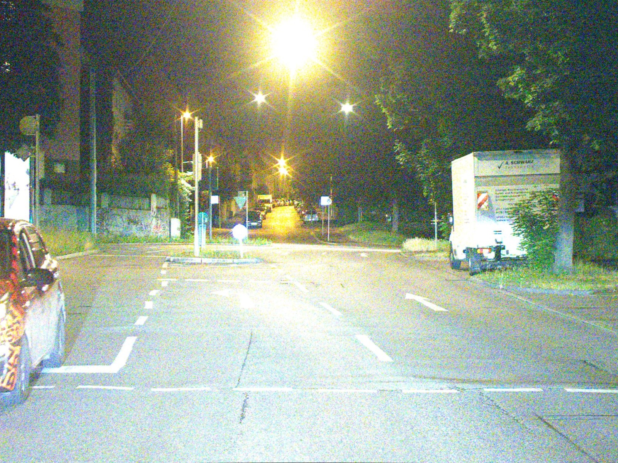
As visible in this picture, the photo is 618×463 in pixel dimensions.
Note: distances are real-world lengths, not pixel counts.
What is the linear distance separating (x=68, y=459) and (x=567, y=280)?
801 inches

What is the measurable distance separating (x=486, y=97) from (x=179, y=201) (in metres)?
36.5

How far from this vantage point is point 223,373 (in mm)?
12719

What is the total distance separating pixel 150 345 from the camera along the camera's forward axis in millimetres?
15185

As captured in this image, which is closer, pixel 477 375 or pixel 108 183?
pixel 477 375

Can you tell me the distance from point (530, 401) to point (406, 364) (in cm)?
260

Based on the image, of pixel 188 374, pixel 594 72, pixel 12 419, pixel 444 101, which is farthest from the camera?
pixel 444 101

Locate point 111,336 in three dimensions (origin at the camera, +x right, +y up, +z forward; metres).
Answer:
(-2.42, -1.28, 16.21)

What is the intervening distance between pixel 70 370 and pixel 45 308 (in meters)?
1.88

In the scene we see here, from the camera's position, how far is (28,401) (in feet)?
35.1

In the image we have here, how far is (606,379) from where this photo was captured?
12732 mm

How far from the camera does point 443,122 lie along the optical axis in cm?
4487

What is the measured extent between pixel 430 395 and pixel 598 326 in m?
7.93

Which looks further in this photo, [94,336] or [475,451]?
[94,336]

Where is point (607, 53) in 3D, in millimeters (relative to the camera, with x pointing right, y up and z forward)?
(7068, 4184, 31363)

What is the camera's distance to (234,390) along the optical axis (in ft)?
37.5

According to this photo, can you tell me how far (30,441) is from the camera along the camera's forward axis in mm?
8869

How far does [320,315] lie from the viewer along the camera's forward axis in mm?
19941

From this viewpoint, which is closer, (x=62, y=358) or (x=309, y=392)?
(x=309, y=392)

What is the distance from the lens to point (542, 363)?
46.3 ft

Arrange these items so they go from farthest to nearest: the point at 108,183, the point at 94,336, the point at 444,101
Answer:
the point at 108,183
the point at 444,101
the point at 94,336

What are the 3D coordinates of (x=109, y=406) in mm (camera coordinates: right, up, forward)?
(-1570, -1366, 10417)

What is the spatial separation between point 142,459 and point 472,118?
40.5 metres
